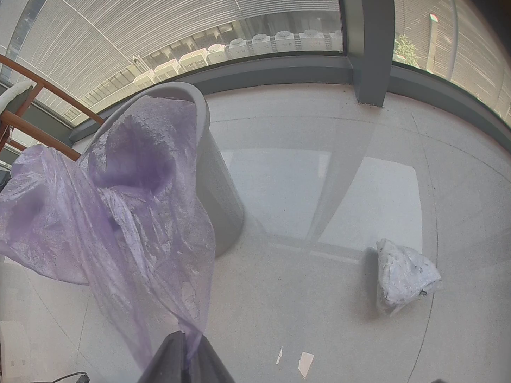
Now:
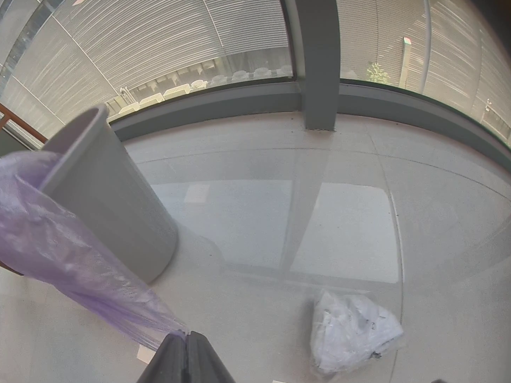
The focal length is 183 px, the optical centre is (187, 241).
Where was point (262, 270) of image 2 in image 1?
[331, 224]
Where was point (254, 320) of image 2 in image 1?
[327, 266]
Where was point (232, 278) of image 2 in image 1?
[306, 230]
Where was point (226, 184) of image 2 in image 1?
[291, 147]
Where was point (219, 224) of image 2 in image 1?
[289, 182]
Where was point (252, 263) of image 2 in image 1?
[322, 217]
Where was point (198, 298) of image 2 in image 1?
[275, 248]
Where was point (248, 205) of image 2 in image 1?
[314, 167]
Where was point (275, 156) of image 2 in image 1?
[333, 125]
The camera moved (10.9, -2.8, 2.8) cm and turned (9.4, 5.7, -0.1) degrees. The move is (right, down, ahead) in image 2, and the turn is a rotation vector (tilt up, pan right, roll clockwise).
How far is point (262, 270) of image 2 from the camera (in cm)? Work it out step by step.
Match in image 1: (331, 224)
Lens distortion: too large to triangulate
Depth ≈ 26.5 cm
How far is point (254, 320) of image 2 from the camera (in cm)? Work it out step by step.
Match in image 1: (327, 266)
Lens distortion: too large to triangulate
Depth ≈ 24.2 cm
